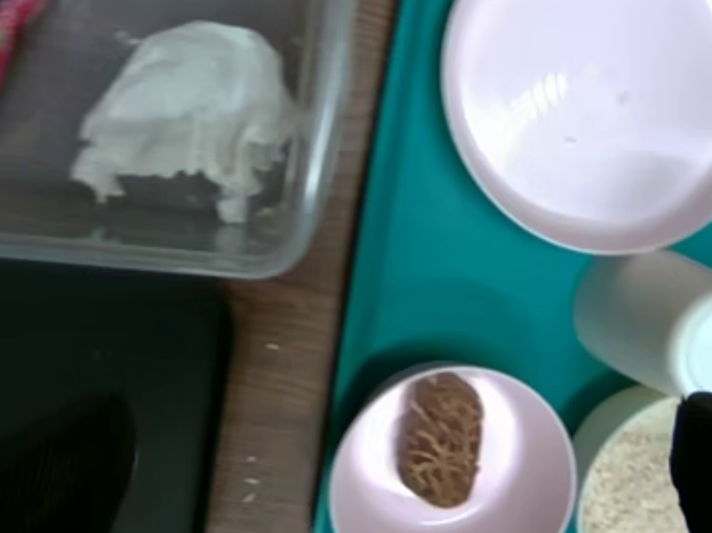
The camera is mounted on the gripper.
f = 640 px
the white bowl at pixel (518, 506) sideways correction: Right by 6 centimeters
the white plate at pixel (610, 46) horizontal side vs hand: Right
